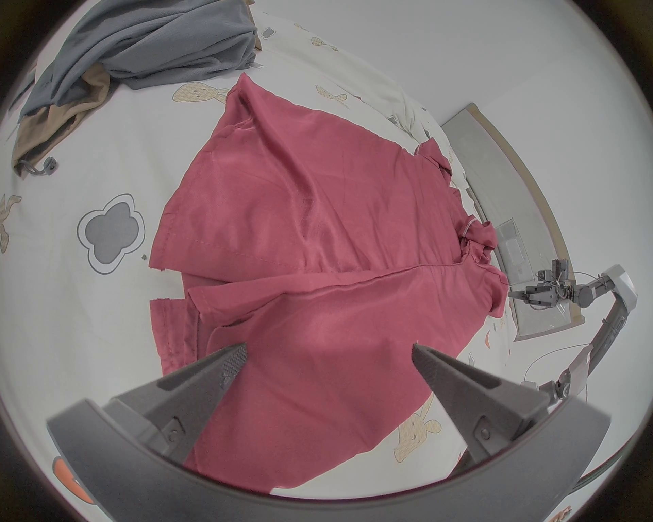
Query: Depth to point (305,117), please.
[a] 0.031 meters
[b] 0.055 meters
[c] 0.179 meters
[d] 0.099 meters
Result: c
Query: what depth is point (217,173) at
[a] 0.096 meters
[b] 0.150 meters
Result: a
Query: Compute the depth of point (229,342) in camera coordinates.
[a] 0.073 meters
[b] 0.047 meters
[c] 0.030 meters
Result: a
Query: i need the depth for point (381,291)
[a] 0.286 meters
[b] 0.131 meters
Result: b
Query: Which of point (481,276) or point (372,403) is the shorter distance from the camera?
[a] point (481,276)
[b] point (372,403)
Result: b
